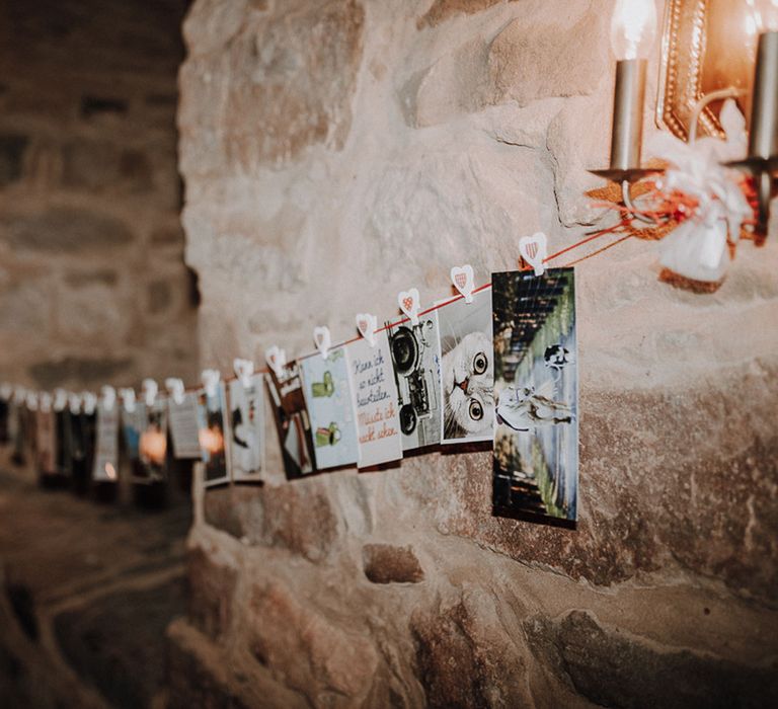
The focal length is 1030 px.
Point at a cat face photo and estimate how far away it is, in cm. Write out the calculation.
Pixel: (468, 368)
Edge pixels: (466, 441), (474, 295)
Size in the image = sqrt((474 - 466)^2 + (441 - 295)^2) = 146 px
Real size: about 14.1 cm
Distance from the camera = focal length * real size / size in the image = 1030 * 14.1 / 146 = 99.5 cm
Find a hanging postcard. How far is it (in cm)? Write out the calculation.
Pixel: (535, 394)
Edge pixels: (531, 272), (537, 516)
Size in the image = sqrt((537 - 531)^2 + (516 - 272)^2) = 244 px
Real size: about 22.2 cm
Distance from the camera = focal length * real size / size in the image = 1030 * 22.2 / 244 = 93.7 cm
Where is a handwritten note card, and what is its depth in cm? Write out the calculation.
Pixel: (375, 401)
Edge pixels: (366, 340), (381, 462)
Size in the image = sqrt((381 - 366)^2 + (462 - 340)^2) = 123 px
Real size: about 12.8 cm
Distance from the camera = focal length * real size / size in the image = 1030 * 12.8 / 123 = 107.2 cm
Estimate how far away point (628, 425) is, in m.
0.909
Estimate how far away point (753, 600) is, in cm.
84.4
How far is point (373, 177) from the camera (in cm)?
111.2
